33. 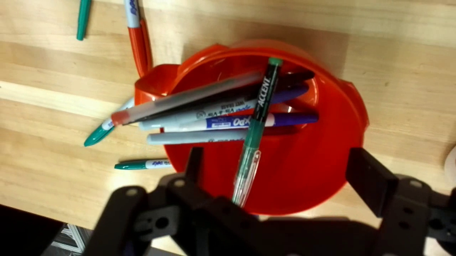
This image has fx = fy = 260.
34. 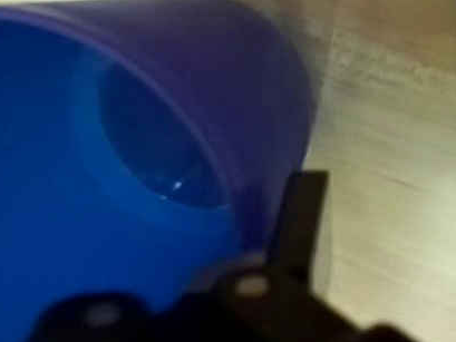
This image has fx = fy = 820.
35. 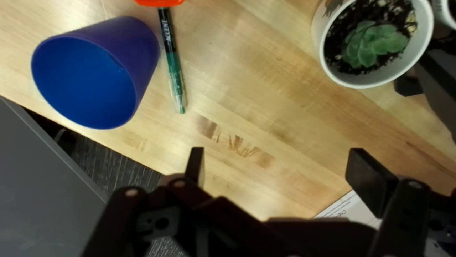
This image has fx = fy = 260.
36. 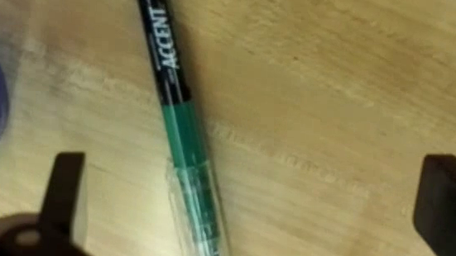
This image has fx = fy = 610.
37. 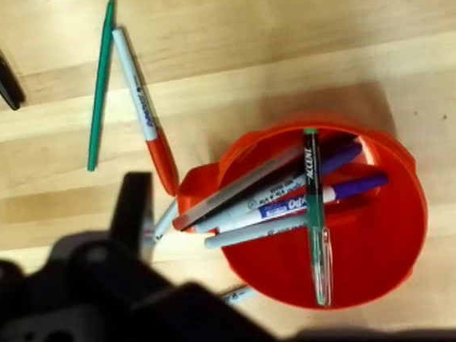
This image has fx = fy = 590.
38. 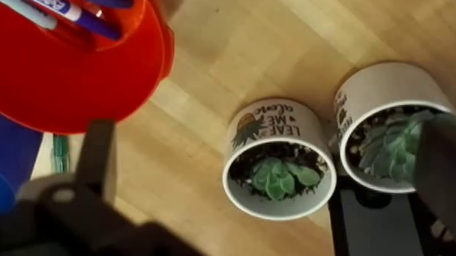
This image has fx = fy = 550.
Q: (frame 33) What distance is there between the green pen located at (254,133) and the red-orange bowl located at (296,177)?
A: approx 0.097 metres
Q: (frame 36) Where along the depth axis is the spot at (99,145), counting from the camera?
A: Depth: 0.214 metres.
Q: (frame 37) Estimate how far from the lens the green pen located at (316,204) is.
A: Its depth is about 0.393 metres.
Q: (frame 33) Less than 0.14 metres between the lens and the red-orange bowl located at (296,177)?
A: no
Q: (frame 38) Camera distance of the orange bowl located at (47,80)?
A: Looks like 0.382 metres.
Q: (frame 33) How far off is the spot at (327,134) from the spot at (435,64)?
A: About 0.095 metres, straight-line.
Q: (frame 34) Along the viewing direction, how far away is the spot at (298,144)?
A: Close to 0.194 metres.
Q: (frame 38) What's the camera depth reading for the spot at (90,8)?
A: The camera is 0.380 metres from the spot at (90,8).
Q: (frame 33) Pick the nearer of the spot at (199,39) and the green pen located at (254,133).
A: The green pen located at (254,133), it seems.
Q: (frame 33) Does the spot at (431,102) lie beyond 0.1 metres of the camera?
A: yes
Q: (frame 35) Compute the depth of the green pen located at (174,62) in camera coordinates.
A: About 0.273 metres from the camera.
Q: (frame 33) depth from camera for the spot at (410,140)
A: Roughly 0.238 metres.
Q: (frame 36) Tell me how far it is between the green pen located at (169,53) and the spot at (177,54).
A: Best guess: 0.003 metres.
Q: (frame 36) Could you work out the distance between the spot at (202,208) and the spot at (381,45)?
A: They're about 0.080 metres apart.
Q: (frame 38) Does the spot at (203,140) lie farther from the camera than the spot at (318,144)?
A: yes
